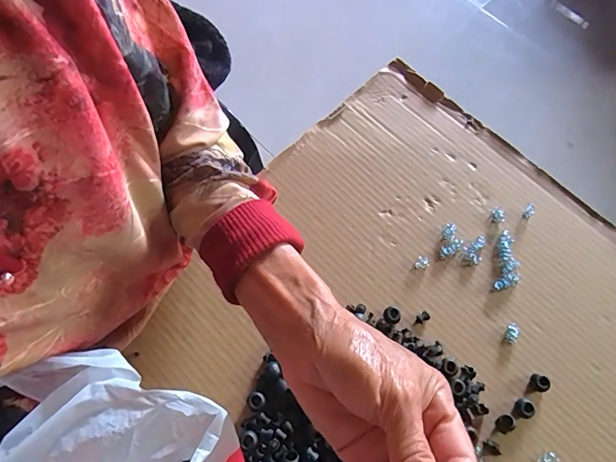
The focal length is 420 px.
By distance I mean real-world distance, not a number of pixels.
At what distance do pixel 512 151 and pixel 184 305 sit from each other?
0.360 m

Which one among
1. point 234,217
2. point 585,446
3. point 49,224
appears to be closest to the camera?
point 49,224

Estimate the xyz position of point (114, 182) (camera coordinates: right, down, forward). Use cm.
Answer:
(-11.3, -2.9, 25.4)

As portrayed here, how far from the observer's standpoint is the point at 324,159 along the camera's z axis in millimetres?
427

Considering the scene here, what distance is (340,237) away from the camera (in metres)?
0.401

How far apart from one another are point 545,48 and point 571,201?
3.266 feet

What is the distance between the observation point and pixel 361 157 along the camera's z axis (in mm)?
428

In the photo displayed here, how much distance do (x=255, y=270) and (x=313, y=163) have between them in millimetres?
187

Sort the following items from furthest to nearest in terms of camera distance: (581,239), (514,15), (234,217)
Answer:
(514,15) > (581,239) > (234,217)

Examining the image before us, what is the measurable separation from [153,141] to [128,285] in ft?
0.386

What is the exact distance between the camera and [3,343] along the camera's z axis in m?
0.259

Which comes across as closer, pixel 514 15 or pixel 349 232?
pixel 349 232

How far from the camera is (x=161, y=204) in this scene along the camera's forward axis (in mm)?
310

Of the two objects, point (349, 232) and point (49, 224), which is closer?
point (49, 224)

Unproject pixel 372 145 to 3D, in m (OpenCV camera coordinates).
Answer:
(0.068, -0.089, 0.432)

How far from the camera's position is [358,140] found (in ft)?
1.426

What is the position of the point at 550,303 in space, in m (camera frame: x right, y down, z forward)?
(0.225, 0.067, 0.374)

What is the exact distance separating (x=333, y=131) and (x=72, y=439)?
0.335 m

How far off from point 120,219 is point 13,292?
68 millimetres

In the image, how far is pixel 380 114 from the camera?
445mm

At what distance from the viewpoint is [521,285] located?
1.240 feet

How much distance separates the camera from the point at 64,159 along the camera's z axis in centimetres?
22.5
